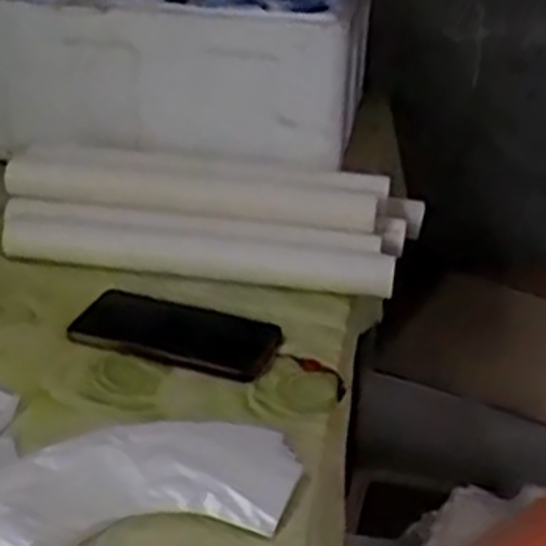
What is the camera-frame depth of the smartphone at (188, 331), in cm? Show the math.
Opposite edges: (80, 313), (274, 358)
Physical size parallel to the image plane ≈ 16.6 cm
Size in the image = √((274 − 80)² + (358 − 313)²) = 199 px
Focal length ≈ 970 px
Distance from the camera = focal length × physical size ÷ size in the image = 970 × 16.6 ÷ 199 = 80.9 cm
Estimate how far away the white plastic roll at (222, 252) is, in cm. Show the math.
Opposite edges: (1, 235), (393, 277)
Physical size parallel to the image plane ≈ 36.2 cm
Size in the image = √((393 − 1)² + (277 − 235)²) = 394 px
Distance from the camera = focal length × physical size ÷ size in the image = 970 × 36.2 ÷ 394 = 89.1 cm
